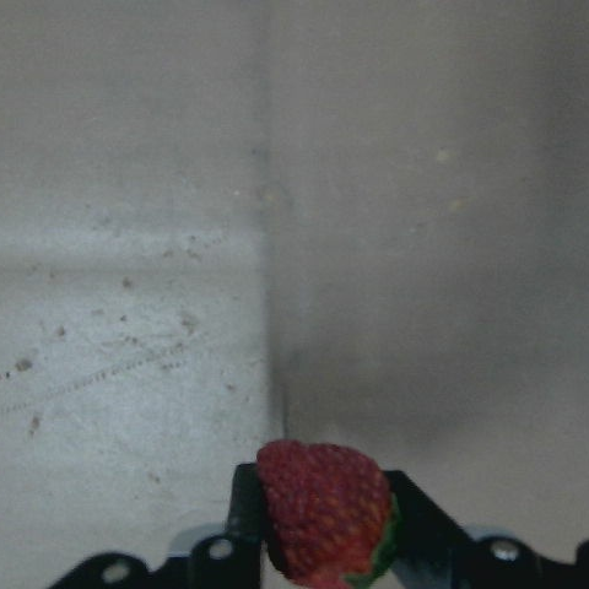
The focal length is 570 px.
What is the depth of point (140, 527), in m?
0.176
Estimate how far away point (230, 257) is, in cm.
16.5
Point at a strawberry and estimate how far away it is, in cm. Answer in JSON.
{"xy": [330, 500], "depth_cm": 12.3}
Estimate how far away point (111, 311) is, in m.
0.168
